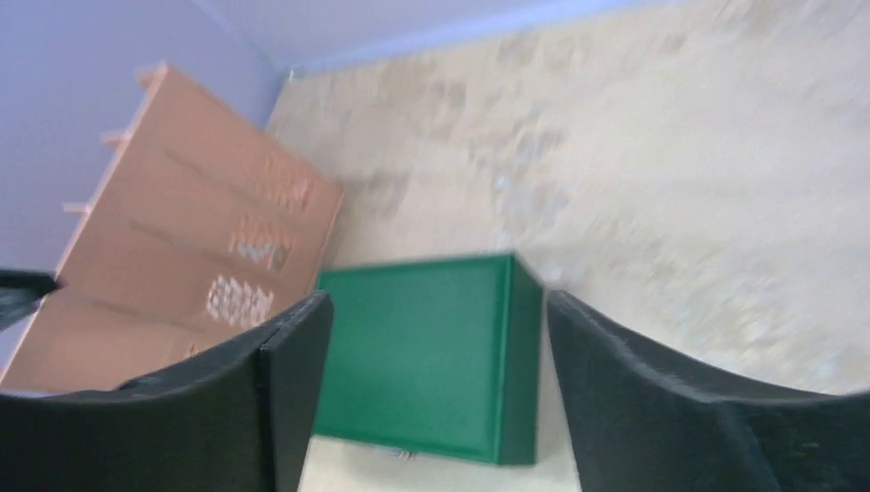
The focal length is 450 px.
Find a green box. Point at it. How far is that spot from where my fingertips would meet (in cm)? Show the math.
Where the fingertips would meet: at (438, 298), depth ≈ 15.0 cm
Green box: at (430, 390), depth ≈ 37.1 cm
Ahead = object depth − fingertip depth = 37.1 − 15.0 = 22.1 cm
Right of the fingertips ≈ -0.9 cm
Down from the fingertips ≈ 9.9 cm
Total distance = √(ahead² + right² + down²) = √(22.1² + (-0.9)² + 9.9²) = 24.2 cm
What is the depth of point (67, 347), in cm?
38.9
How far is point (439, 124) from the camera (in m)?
0.619
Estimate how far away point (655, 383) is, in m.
0.074
